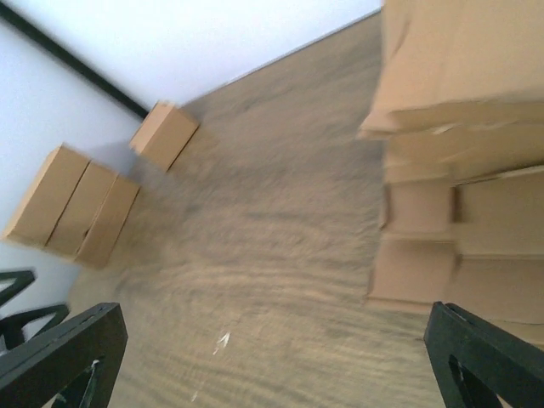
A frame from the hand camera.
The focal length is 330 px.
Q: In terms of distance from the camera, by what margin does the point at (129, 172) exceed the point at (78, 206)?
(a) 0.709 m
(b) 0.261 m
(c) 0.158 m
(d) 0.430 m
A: b
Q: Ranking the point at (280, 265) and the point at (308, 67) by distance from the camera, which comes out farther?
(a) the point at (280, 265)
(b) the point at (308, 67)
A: b
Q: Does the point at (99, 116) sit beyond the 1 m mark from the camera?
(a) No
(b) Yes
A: a
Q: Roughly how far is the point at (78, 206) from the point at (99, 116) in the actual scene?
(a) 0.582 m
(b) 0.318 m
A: b
